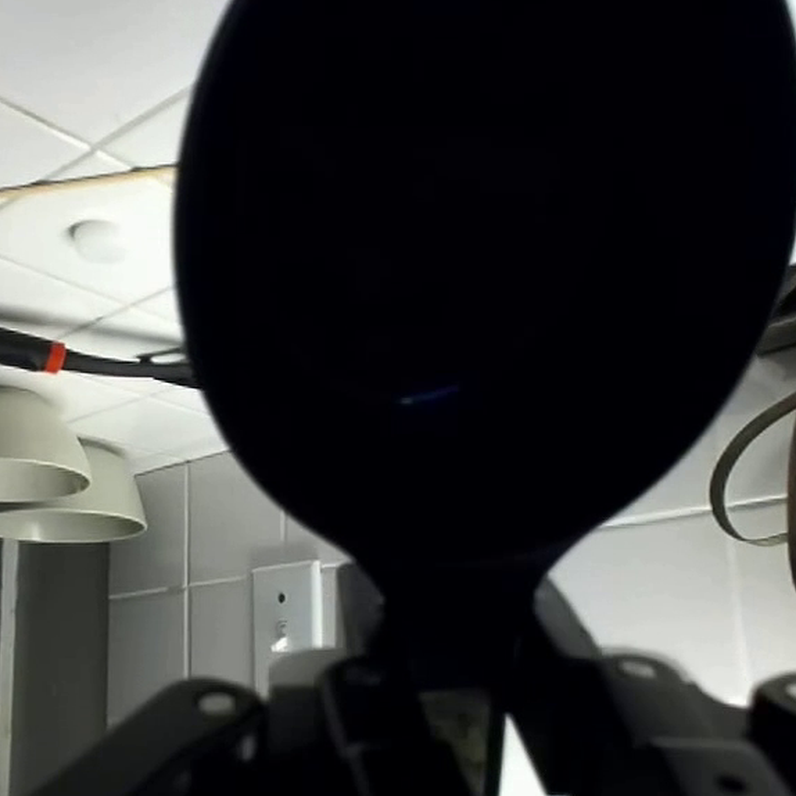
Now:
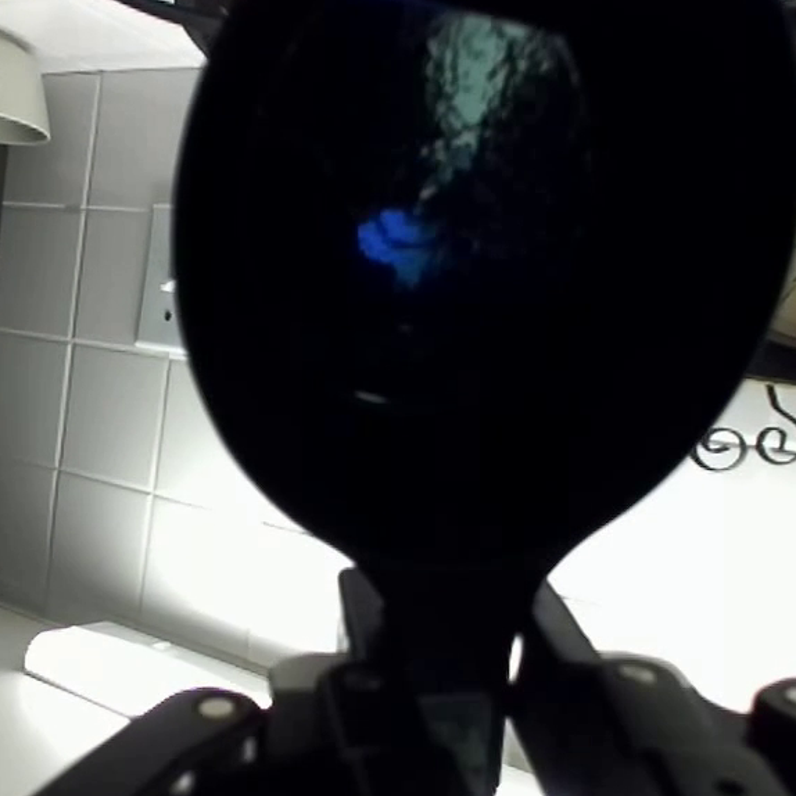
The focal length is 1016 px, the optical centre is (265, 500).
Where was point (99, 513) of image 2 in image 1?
out of view
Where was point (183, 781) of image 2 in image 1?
on the gripper
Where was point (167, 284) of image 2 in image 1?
[276, 644]
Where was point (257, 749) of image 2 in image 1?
on the gripper
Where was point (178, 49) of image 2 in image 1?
hidden
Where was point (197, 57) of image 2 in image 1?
hidden
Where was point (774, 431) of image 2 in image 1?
out of view
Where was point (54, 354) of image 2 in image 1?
hidden
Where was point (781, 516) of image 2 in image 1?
out of view
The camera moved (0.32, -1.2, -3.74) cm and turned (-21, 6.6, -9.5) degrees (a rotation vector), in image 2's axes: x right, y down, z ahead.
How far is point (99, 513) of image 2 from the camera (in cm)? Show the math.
Match in image 1: out of view, so can't triangulate
Depth by eye ≈ 88.8 cm
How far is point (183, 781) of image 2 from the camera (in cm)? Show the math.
Match in image 1: it moves with the camera, so can't triangulate
Depth by eye ≈ 10.6 cm
